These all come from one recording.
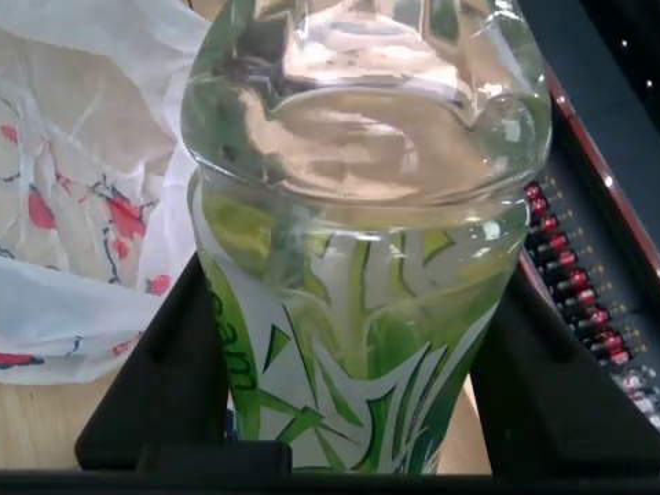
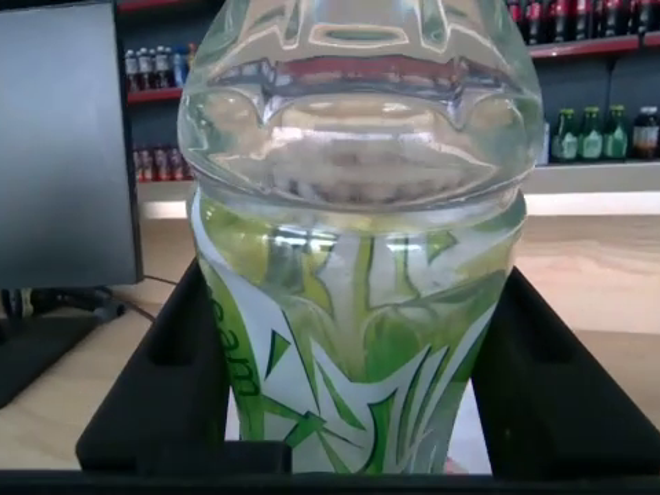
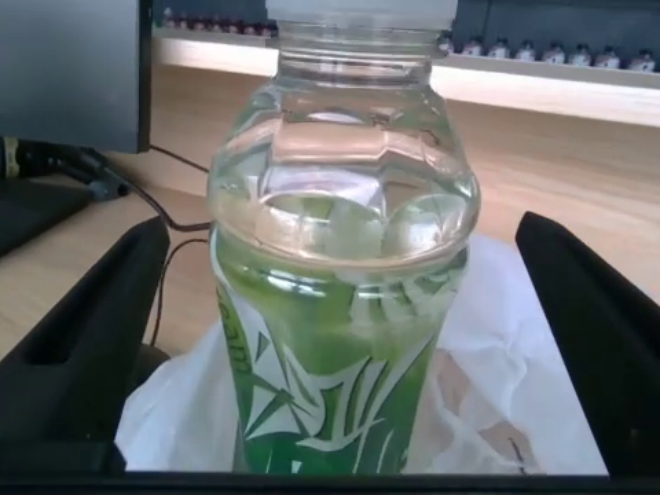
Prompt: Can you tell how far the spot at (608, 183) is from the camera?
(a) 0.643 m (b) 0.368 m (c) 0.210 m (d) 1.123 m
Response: (b)

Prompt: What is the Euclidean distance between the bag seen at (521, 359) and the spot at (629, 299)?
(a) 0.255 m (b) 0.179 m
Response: (b)

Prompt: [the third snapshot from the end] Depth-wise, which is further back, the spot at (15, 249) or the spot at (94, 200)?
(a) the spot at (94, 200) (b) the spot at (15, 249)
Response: (a)

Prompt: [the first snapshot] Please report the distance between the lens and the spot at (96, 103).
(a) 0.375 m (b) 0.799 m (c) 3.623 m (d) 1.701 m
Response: (a)

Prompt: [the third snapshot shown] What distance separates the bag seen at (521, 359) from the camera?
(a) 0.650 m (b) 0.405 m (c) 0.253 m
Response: (c)

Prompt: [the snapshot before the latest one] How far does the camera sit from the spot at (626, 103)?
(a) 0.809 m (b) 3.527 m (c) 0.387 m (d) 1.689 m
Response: (d)

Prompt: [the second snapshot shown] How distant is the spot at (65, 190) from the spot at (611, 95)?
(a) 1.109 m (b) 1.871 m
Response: (b)

